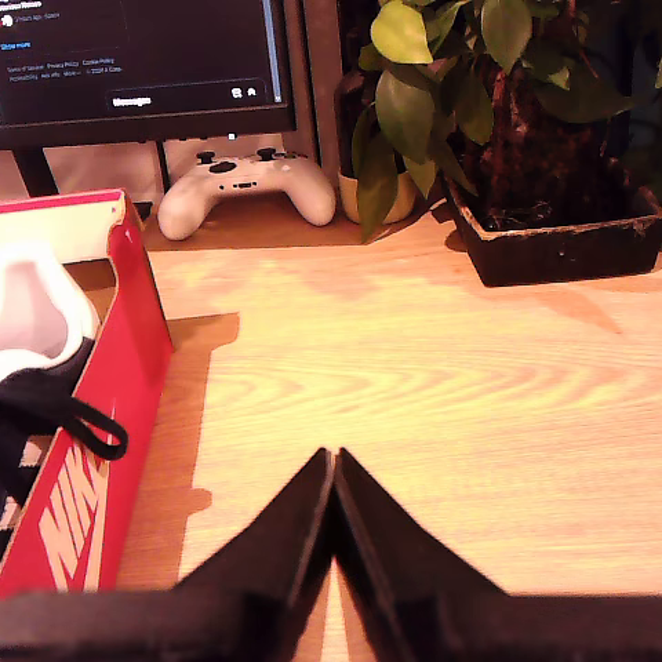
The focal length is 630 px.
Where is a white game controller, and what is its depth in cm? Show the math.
Position in the image: (273, 171)
Edge pixels: (163, 198), (329, 182)
Size in pixels = √((329 − 163)² + (198 − 182)²) = 167 px
Real size ≈ 15.0 cm
Distance from the camera = focal length × real size ÷ size in pixels = 630 × 15.0 ÷ 167 = 56.6 cm
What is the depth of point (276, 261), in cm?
51.1
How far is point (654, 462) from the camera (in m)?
0.296
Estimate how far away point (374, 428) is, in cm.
33.4
